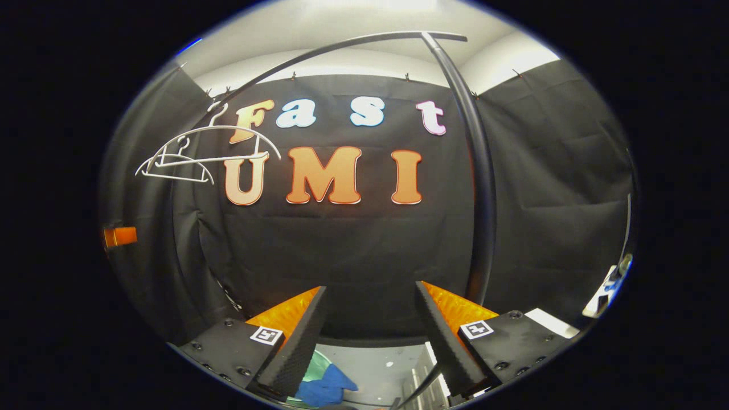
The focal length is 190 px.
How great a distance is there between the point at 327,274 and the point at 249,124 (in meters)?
1.12

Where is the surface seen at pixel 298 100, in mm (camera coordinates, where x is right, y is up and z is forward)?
(-431, 785, 898)

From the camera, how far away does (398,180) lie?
944 millimetres

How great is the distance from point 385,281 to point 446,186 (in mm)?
703

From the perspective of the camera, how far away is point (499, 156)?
0.95m

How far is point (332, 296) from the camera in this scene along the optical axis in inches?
35.72

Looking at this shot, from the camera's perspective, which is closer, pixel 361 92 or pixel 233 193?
pixel 233 193

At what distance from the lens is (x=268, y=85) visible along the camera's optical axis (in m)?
0.90

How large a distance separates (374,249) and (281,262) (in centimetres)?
50.7

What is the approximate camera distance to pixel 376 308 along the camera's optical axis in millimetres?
939

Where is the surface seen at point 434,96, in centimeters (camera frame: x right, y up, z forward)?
(49.4, 93.2, 101.1)

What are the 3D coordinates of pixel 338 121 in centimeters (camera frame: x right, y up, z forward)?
(-16.0, 57.8, 93.1)

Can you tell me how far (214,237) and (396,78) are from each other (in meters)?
1.72

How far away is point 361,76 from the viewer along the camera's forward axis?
0.99 m

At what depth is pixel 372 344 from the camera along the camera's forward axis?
980 millimetres

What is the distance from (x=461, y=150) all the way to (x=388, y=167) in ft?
1.74

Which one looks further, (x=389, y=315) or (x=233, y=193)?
(x=389, y=315)

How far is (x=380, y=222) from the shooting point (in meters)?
0.92

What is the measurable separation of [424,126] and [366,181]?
0.57m

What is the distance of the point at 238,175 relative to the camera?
81.3cm
